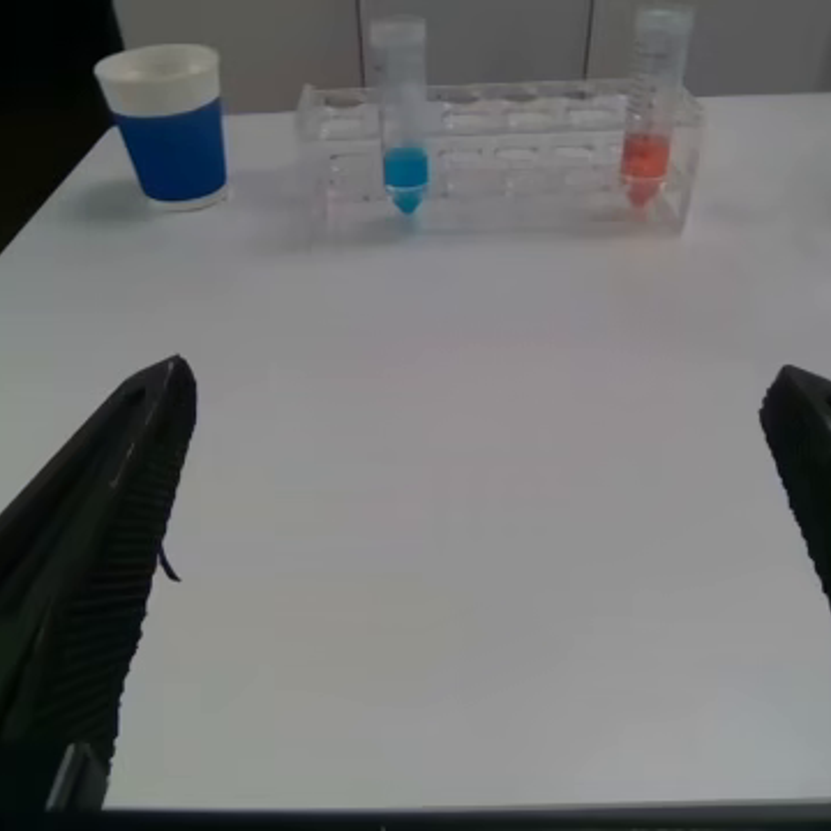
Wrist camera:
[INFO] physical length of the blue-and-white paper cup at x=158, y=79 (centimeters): 10.4
